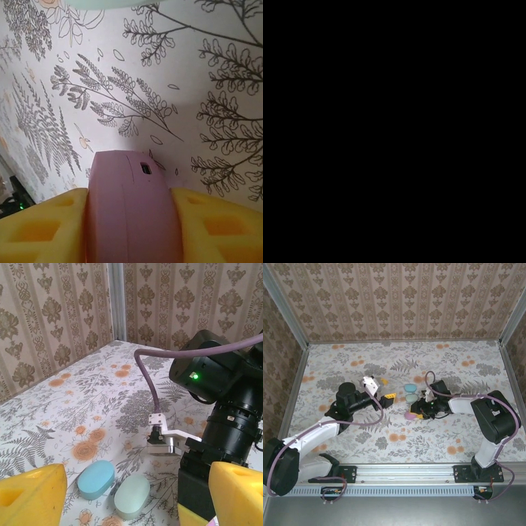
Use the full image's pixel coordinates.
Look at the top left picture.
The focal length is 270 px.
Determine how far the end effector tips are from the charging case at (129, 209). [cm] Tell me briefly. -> About 2.0 cm straight-line.
